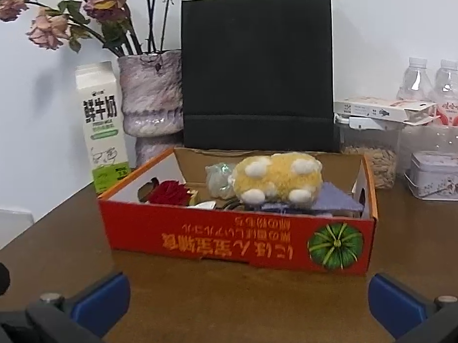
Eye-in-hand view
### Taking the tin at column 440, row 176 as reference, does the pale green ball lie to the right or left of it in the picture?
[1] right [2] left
[2] left

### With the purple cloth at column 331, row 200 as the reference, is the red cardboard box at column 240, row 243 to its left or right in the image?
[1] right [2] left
[2] left

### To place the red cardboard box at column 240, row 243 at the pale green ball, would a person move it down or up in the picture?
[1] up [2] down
[1] up

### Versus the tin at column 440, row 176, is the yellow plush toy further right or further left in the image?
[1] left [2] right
[1] left

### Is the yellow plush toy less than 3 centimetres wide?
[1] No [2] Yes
[1] No

